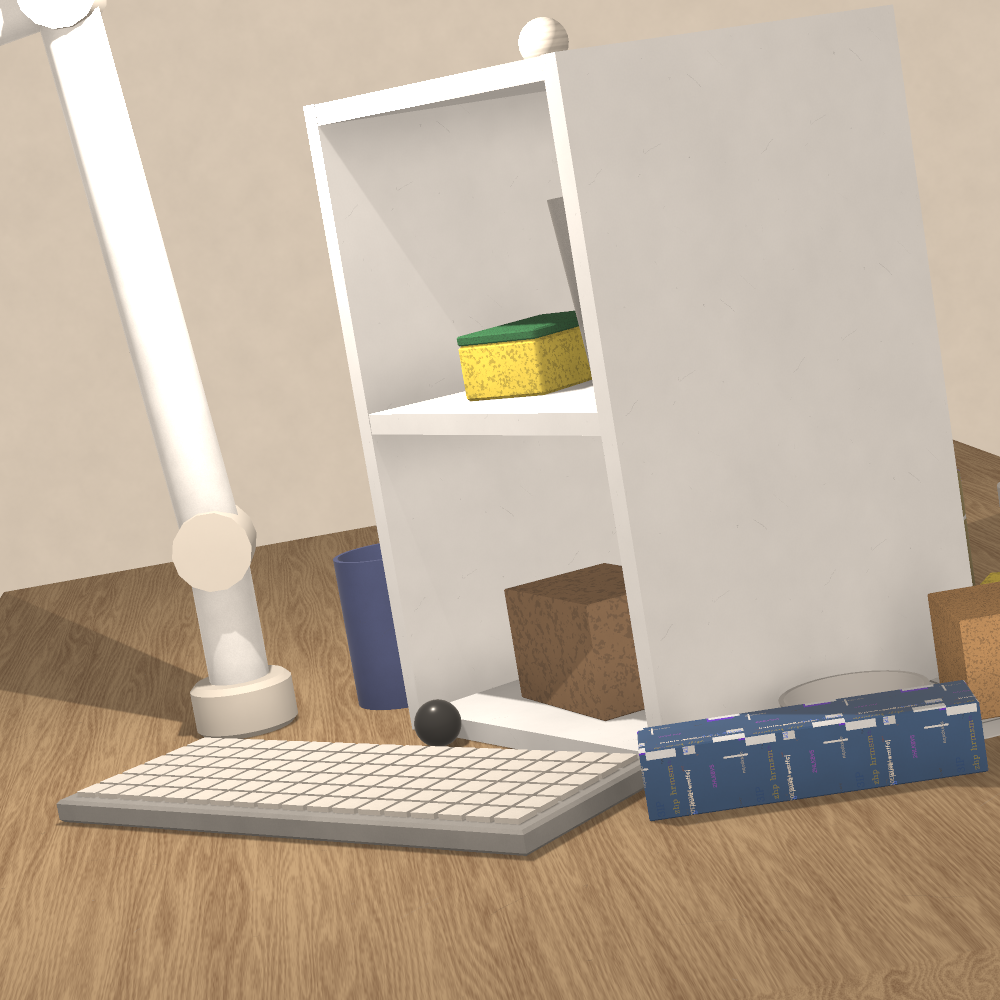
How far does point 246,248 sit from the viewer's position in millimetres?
3873

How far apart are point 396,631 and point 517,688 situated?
88 millimetres

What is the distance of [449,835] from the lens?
1215 mm

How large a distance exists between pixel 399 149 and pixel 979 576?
534mm

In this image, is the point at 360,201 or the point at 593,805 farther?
the point at 360,201

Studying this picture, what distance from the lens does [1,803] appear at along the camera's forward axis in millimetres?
1482

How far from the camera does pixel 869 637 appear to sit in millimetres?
1371

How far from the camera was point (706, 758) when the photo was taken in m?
1.21

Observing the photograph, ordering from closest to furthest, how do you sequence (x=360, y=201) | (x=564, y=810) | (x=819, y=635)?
1. (x=564, y=810)
2. (x=819, y=635)
3. (x=360, y=201)

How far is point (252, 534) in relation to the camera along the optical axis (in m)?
1.56

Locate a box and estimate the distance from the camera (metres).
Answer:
[811, 750], 1.204 metres

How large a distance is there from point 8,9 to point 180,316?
0.22m

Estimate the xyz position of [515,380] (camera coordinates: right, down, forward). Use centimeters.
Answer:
(0.9, -7.2, 140.3)

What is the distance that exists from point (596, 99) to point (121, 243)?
40.3cm

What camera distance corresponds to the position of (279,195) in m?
3.86

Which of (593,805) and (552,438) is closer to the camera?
(593,805)

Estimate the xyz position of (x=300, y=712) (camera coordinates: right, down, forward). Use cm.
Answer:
(-13.7, 14.6, 159.6)

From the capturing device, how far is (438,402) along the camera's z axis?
1.45m
